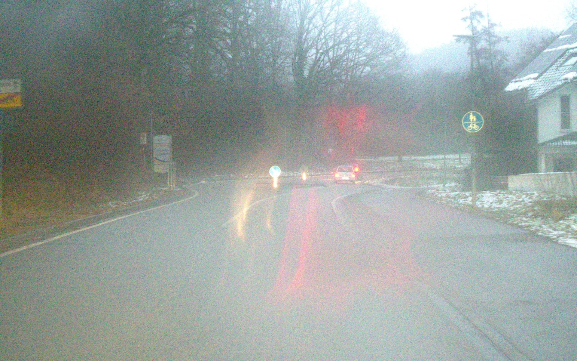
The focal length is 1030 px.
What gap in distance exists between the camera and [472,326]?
9.59 meters

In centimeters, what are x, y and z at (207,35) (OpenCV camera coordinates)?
(-468, -826, 6081)

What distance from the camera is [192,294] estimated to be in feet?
39.5

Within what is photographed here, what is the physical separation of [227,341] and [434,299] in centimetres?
351

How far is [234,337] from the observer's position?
29.6ft

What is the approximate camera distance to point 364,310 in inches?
418

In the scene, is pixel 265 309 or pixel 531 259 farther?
pixel 531 259

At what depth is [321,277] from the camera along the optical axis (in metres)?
13.6

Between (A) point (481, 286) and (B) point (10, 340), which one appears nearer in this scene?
(B) point (10, 340)

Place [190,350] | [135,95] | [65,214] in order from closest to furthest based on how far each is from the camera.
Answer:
1. [190,350]
2. [65,214]
3. [135,95]

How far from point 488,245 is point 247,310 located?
30.1 feet

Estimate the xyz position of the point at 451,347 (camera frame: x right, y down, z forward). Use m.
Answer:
(1.39, 1.43, 8.71)

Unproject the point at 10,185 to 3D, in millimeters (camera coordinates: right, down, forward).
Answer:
(-6335, 190, 23657)

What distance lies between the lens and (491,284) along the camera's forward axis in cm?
1294

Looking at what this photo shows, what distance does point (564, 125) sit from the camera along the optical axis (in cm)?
6035

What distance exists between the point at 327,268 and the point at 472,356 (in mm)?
6766

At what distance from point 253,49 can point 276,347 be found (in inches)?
2044

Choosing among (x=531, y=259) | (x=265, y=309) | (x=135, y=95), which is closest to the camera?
(x=265, y=309)

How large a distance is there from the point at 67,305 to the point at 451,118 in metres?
20.0

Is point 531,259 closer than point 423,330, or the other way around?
point 423,330

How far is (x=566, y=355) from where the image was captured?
8.14 metres

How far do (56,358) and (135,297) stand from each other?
3.32 m

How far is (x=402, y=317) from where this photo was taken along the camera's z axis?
10337 mm
